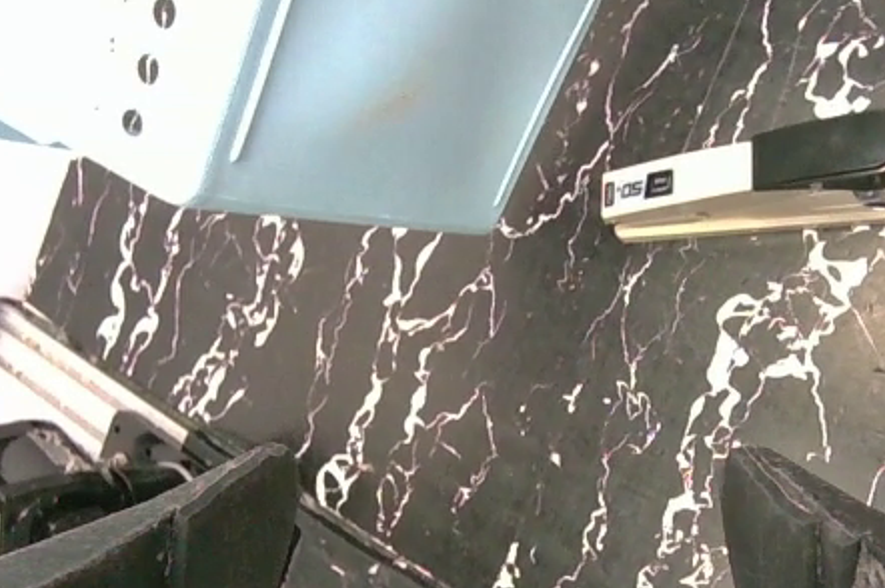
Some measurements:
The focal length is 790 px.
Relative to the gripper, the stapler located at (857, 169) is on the right.
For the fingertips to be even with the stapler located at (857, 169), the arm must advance 179 mm.
